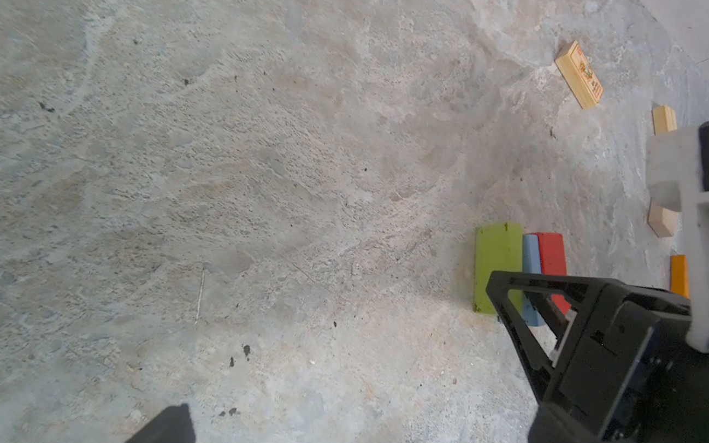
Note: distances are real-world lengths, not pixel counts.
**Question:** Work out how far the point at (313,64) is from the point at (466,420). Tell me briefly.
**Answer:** Estimated: 24 centimeters.

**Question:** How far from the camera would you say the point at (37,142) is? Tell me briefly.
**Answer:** Maybe 16 centimeters.

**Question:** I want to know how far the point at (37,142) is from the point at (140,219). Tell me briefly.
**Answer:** Roughly 5 centimeters.

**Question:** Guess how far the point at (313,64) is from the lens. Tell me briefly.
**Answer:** Looks like 23 centimeters.

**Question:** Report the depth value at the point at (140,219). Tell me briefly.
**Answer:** Close to 17 centimeters.

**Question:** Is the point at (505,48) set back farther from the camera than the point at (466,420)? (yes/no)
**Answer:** yes

